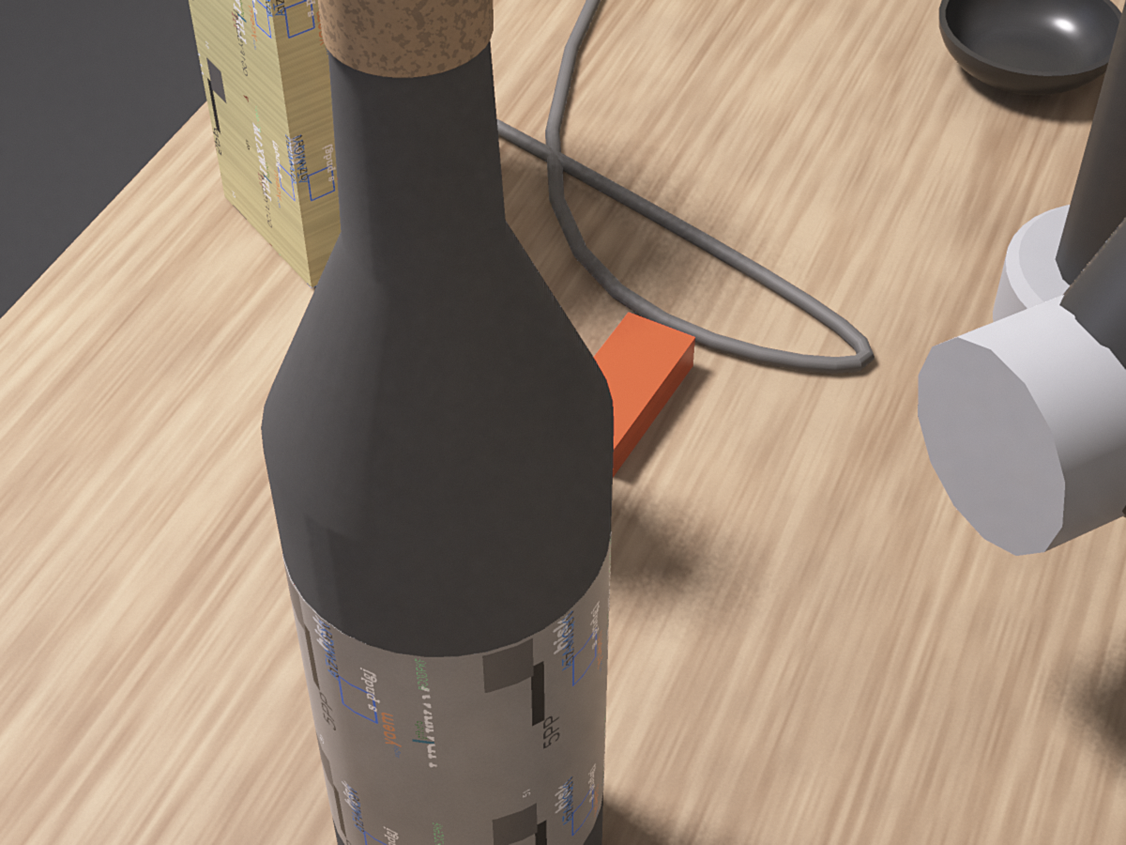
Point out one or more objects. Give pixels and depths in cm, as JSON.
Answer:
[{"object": "bowl", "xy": [1030, 41], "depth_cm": 78.4}]

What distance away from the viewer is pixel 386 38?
28.7 cm

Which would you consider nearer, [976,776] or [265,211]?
[976,776]

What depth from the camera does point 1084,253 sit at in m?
0.61

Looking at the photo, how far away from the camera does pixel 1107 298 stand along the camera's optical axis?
0.46m

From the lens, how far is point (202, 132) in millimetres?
746

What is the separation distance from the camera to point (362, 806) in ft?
1.42

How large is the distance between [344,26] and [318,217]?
1.218 ft

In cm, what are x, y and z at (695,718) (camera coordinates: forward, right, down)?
(54.1, 4.1, 9.2)

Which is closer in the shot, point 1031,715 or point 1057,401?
point 1057,401

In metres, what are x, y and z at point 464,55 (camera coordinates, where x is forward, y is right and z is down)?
(0.294, -0.017, -0.062)

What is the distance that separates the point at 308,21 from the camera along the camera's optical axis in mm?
597

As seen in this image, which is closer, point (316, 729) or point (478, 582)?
point (478, 582)

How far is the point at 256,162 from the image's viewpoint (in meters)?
0.66

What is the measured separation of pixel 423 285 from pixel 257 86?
12.91 inches

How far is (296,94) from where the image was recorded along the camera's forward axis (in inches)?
24.12

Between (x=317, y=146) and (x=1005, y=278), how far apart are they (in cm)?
25.7

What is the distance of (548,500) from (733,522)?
251 millimetres
